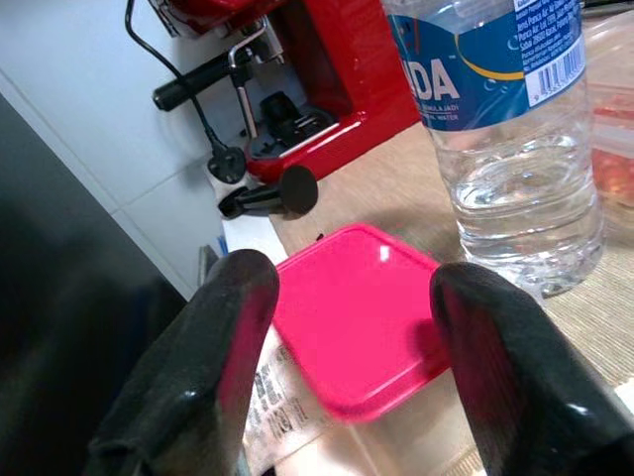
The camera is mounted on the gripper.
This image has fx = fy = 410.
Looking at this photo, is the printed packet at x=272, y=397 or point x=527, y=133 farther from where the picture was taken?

The printed packet at x=272, y=397.

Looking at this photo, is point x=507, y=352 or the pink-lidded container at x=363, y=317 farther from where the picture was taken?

The pink-lidded container at x=363, y=317.

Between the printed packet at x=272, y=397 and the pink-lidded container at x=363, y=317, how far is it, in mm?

97 millimetres.

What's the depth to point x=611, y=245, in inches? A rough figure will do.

8 inches.

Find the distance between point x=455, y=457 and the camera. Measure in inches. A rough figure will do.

6 inches.

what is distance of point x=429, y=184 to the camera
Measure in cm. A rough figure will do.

33 centimetres.

